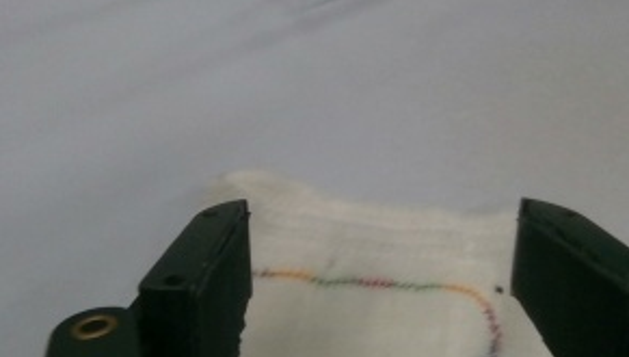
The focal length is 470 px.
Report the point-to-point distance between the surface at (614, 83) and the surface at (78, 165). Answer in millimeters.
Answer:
281 mm.
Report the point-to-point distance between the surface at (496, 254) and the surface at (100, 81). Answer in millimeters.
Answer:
190 mm.
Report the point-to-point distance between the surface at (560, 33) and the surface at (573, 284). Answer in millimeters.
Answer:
259 mm.
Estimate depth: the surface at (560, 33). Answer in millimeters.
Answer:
288 mm.
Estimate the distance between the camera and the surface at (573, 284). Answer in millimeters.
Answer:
78 mm.
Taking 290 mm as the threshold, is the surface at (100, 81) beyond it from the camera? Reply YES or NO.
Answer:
NO.
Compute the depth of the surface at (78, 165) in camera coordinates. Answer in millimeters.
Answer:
191 mm.
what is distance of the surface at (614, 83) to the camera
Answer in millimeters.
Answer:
265 mm.
